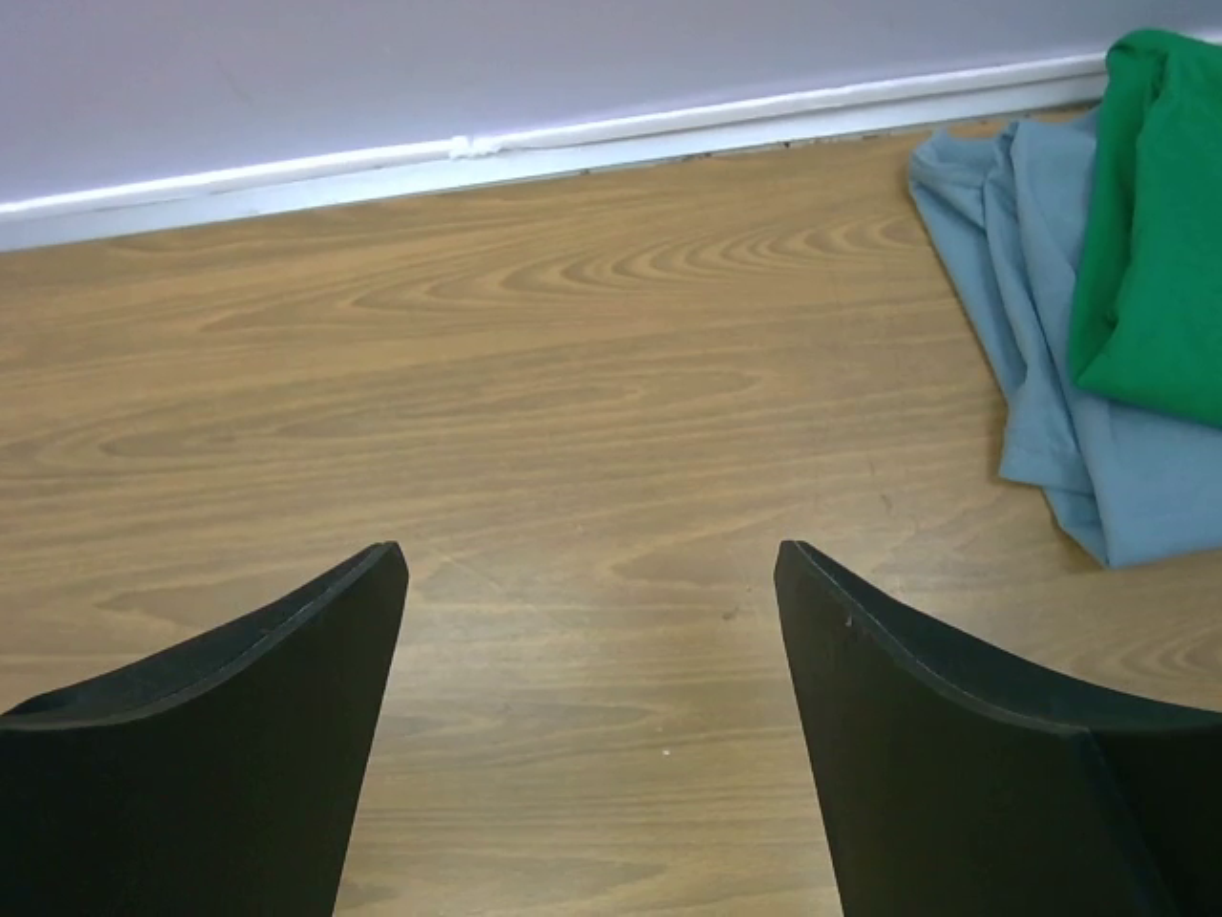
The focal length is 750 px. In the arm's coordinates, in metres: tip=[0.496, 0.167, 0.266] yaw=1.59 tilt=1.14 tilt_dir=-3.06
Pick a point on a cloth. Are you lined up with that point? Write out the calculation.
Cloth: pixel (1131, 478)
Where the gripper would land if it went straight down: (671, 625)
Offset right in the picture ≈ 0.214 m
Offset up in the picture ≈ 0.059 m
Picture right, in the arm's axes = (cos(yaw), sin(yaw)) = (cos(1.59), sin(1.59)) = (-0.019, 1.000)
Picture up, in the arm's axes = (-sin(yaw), cos(yaw)) = (-1.000, -0.019)
Move = offset right * picture right + offset up * picture up = 0.214 * (-0.019, 1.000) + 0.059 * (-1.000, -0.019) = (-0.063, 0.213) m
Goal = tip + move = (0.496, 0.167) + (-0.063, 0.213) = (0.433, 0.380) m
Length of the move = sqrt((-0.063)^2 + 0.213^2) = 0.222 m
Lined up (within 0.02 m)? 0.222 >= 0.02, so no
